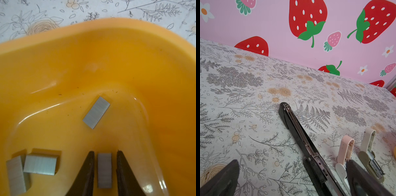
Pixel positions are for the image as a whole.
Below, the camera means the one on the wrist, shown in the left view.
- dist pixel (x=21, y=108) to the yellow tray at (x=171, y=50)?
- 0.116 m
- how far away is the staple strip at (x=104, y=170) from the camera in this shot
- 0.094 m
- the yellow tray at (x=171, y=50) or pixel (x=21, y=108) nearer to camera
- the yellow tray at (x=171, y=50)
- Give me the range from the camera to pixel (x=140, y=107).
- 0.102 m
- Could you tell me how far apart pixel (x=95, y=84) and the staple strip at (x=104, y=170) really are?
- 0.069 m
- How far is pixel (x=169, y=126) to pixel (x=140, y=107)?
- 0.029 m
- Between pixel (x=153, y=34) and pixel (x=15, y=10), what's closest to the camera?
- pixel (x=153, y=34)
